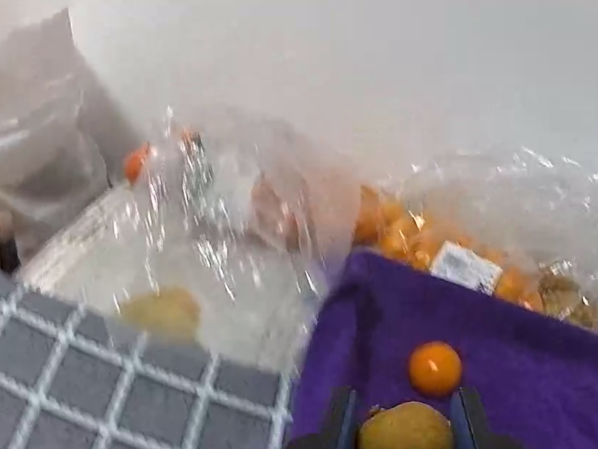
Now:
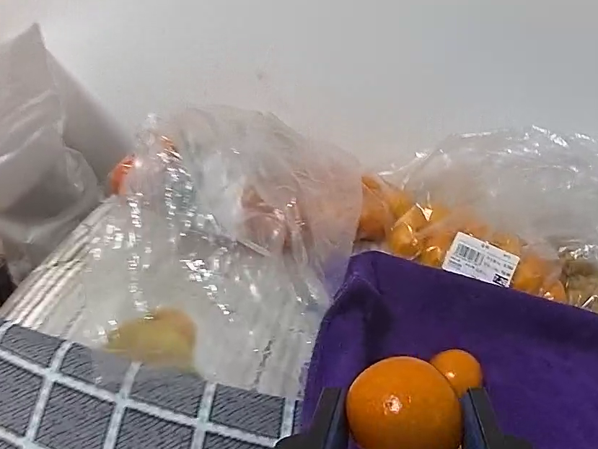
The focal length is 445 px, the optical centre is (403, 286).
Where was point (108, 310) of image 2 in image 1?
[121, 283]
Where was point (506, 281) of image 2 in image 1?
[489, 289]
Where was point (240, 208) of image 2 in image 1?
[251, 200]
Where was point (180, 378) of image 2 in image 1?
[187, 348]
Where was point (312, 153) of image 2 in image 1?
[317, 157]
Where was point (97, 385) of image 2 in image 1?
[108, 346]
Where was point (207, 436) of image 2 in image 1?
[209, 403]
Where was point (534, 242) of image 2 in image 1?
[516, 256]
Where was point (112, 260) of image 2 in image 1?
[127, 238]
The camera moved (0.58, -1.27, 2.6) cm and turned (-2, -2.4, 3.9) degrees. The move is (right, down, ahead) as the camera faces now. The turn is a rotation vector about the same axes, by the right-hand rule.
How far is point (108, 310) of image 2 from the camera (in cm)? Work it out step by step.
Match in image 1: (121, 283)
Lens distortion: too large to triangulate
Depth ≈ 21.7 cm
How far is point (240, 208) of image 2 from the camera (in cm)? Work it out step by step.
Match in image 1: (251, 200)
Lens distortion: too large to triangulate
Depth ≈ 27.4 cm
